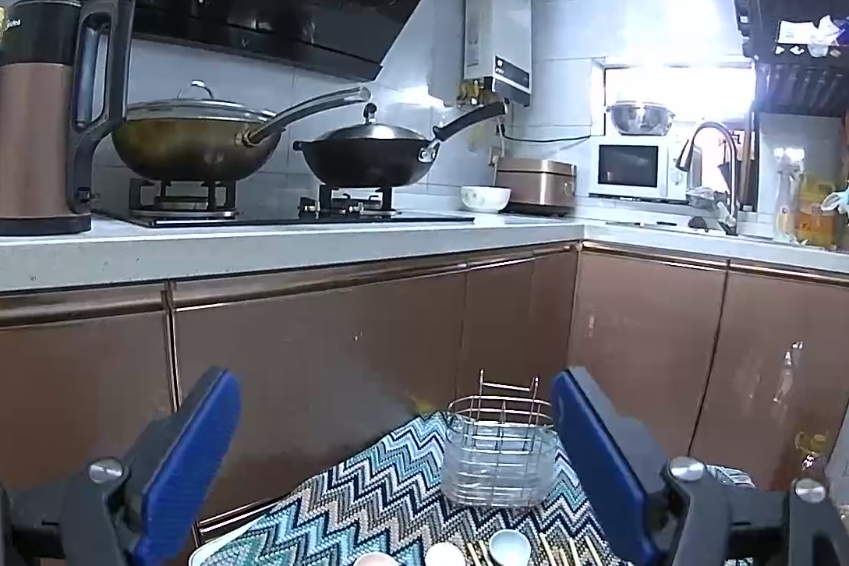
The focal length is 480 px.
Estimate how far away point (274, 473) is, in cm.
59.8
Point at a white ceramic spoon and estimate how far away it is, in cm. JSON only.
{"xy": [443, 560], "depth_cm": 44.3}
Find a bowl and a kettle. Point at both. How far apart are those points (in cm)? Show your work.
Bowl: at (479, 197), depth ≈ 163.8 cm
Kettle: at (45, 126), depth ≈ 38.9 cm
Gap in the image plane ≈ 65.2 cm
Depth gap = 163.8 − 38.9 = 124.9 cm
Total distance = √(gap in the image plane² + depth gap²) = √(65.2² + 124.9²) = 140.9 cm
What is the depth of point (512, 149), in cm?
206.7
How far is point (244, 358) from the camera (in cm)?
54.8
